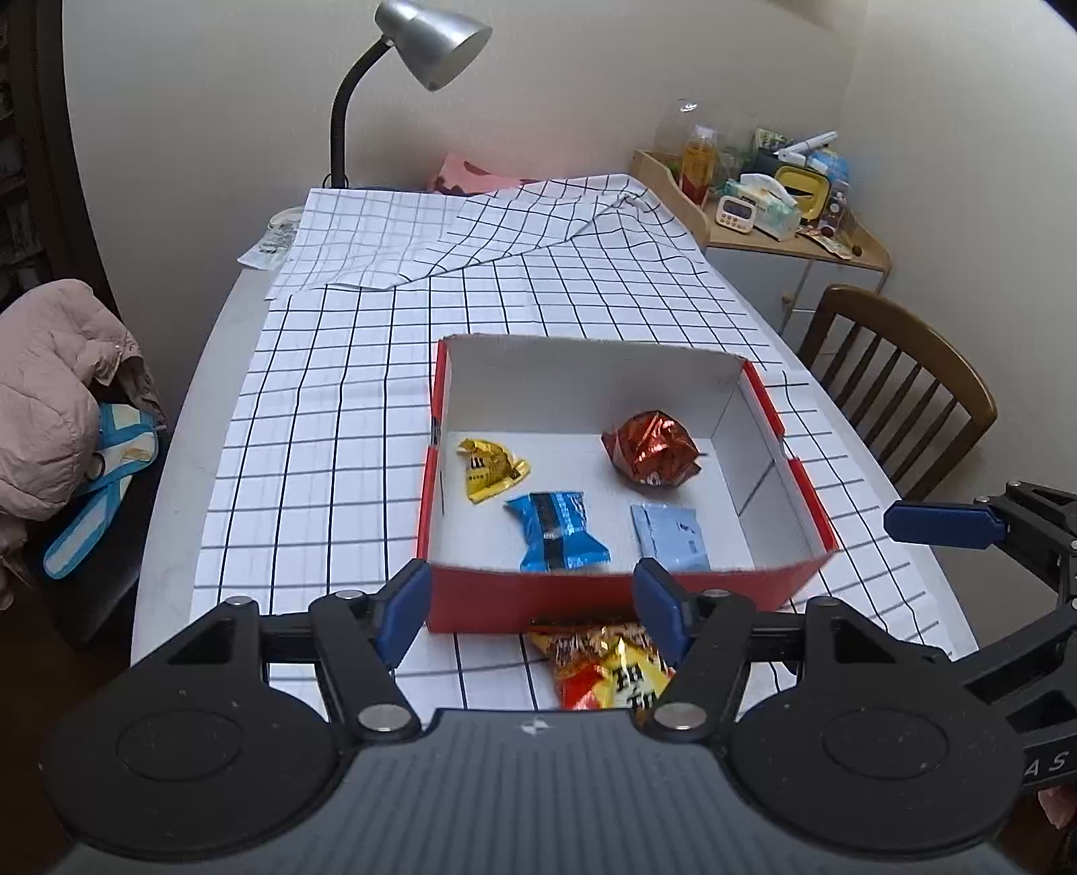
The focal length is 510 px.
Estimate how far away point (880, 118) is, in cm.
85.2
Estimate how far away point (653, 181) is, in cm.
94.0
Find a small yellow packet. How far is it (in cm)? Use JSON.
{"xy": [489, 468], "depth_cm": 42.4}
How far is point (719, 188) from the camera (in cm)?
93.1
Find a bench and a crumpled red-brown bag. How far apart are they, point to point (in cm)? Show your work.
Bench: pixel (221, 418), depth ≈ 46.2 cm
Crumpled red-brown bag: pixel (649, 449), depth ≈ 43.1 cm
Difference in the image plane ≈ 43.3 cm
Depth difference = 46.2 − 43.1 = 3.1 cm
Total distance = √(difference in the image plane² + depth difference²) = √(43.3² + 3.1²) = 43.4 cm
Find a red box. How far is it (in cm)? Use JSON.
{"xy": [604, 595], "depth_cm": 29.6}
